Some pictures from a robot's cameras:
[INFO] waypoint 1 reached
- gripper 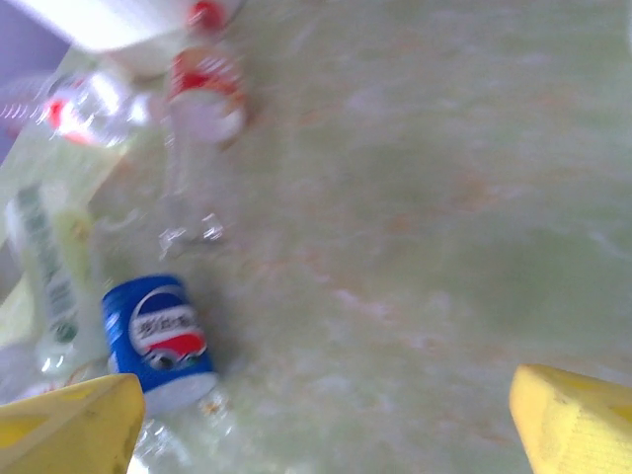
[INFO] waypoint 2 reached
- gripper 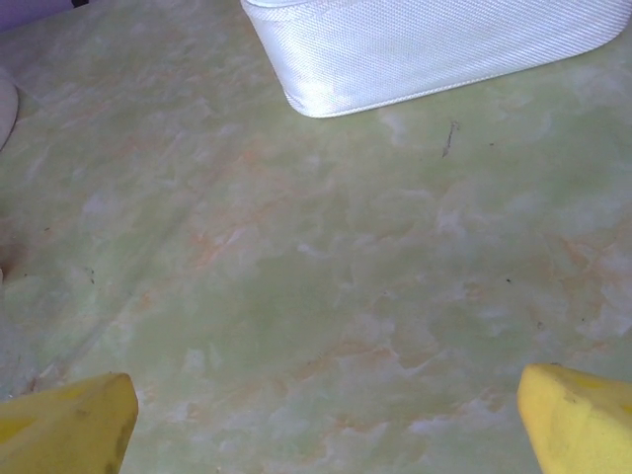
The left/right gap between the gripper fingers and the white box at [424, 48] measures 57 millimetres right.
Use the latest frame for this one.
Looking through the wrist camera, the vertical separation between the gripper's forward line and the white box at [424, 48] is 78 millimetres up.
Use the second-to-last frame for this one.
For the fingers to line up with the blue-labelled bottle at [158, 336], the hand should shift 102 millimetres left.
